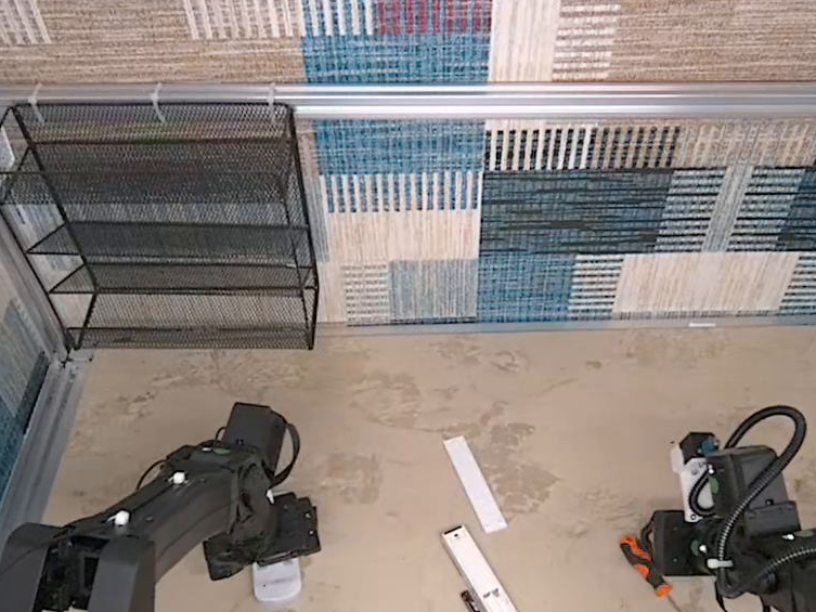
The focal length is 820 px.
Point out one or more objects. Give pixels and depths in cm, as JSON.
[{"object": "black wire mesh shelf", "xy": [146, 225], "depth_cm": 112.9}]
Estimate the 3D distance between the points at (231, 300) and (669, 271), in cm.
65.5
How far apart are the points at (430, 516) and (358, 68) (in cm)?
54.8
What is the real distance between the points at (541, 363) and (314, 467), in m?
0.369
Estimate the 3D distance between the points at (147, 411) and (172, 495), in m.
0.559
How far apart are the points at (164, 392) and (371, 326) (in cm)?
32.4
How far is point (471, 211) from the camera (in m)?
1.135
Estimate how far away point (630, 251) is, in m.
1.205
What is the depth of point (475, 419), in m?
1.131
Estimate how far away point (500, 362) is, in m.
1.202
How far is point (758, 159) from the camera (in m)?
1.085
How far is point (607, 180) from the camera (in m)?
1.103
